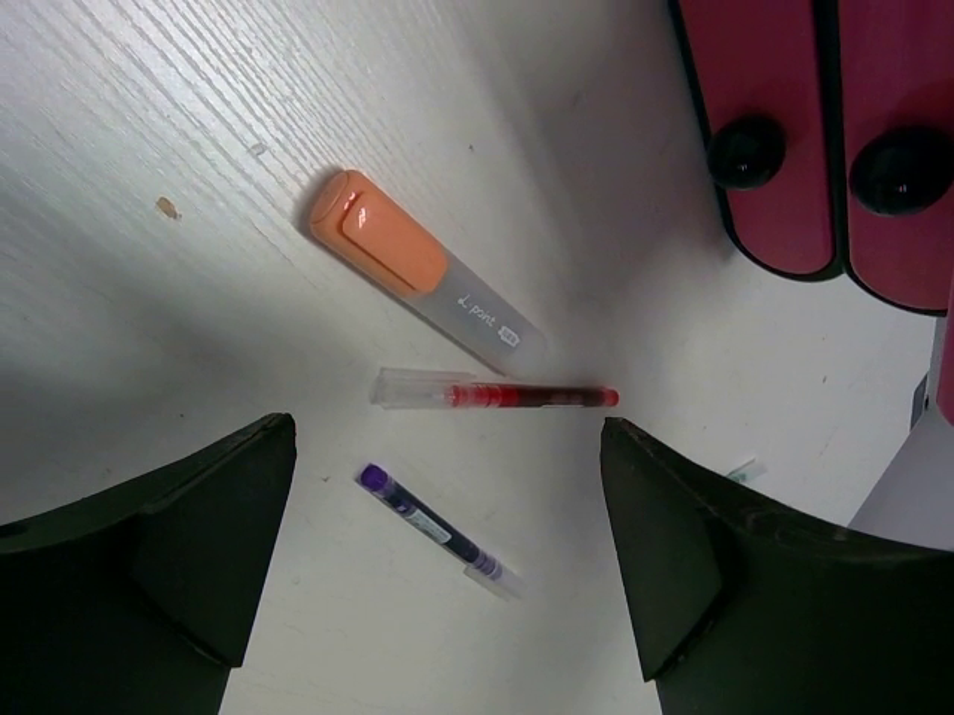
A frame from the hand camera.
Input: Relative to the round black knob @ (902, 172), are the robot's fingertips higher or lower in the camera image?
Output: In the camera image, the robot's fingertips appear lower than the round black knob @ (902, 172).
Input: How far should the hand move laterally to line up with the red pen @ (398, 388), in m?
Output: From here, 0.021 m left.
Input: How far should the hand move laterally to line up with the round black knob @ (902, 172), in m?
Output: From here, 0.154 m right.
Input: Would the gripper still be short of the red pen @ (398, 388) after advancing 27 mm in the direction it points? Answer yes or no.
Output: Yes.
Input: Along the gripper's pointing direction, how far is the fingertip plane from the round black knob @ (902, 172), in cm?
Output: 9.6 cm in the pointing direction.
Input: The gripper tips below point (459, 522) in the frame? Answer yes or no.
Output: No.
